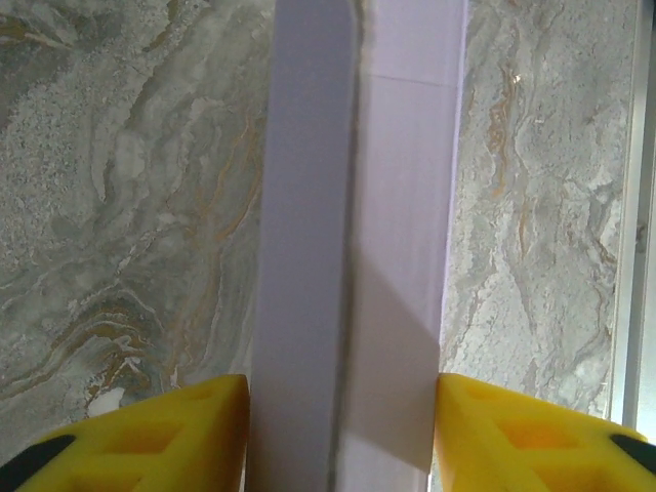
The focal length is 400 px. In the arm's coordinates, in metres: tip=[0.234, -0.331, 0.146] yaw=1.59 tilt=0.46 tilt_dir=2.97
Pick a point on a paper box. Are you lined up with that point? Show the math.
Paper box: pixel (359, 256)
Going straight down, the gripper lands at: (338, 397)
Gap right in the picture ≈ 0.003 m
Gap up in the picture ≈ 0.033 m
Picture right, in the arm's axes = (cos(yaw), sin(yaw)) = (cos(1.59), sin(1.59)) = (-0.019, 1.000)
Picture up, in the arm's axes = (-sin(yaw), cos(yaw)) = (-1.000, -0.019)
Move = gap right * picture right + gap up * picture up = 0.003 * (-0.019, 1.000) + 0.033 * (-1.000, -0.019) = (-0.033, 0.002) m
Goal = tip + move = (0.234, -0.331) + (-0.033, 0.002) = (0.201, -0.329) m
Length of the move = sqrt((-0.033)^2 + 0.002^2) = 0.033 m
Lined up (within 0.02 m)? 0.033 >= 0.02, so no
